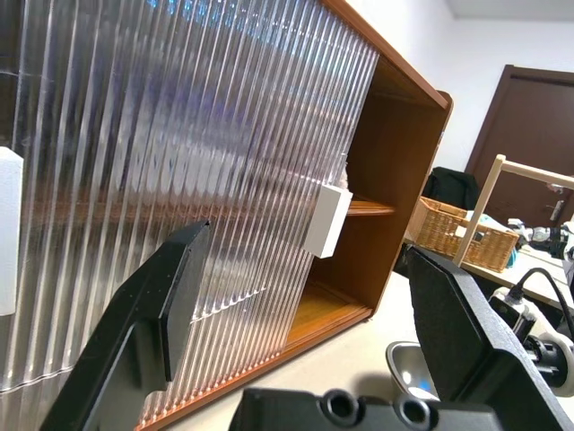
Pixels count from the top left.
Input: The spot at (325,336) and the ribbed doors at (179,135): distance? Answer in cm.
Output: Approx. 31.3 centimeters.
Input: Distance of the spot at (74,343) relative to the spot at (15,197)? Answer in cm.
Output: Approx. 9.1 centimeters.
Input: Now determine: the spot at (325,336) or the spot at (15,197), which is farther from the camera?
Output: The spot at (325,336).
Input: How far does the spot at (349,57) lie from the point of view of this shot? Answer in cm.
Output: Approx. 25.6 centimeters.
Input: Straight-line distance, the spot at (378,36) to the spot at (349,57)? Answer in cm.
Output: Approx. 3.0 centimeters.
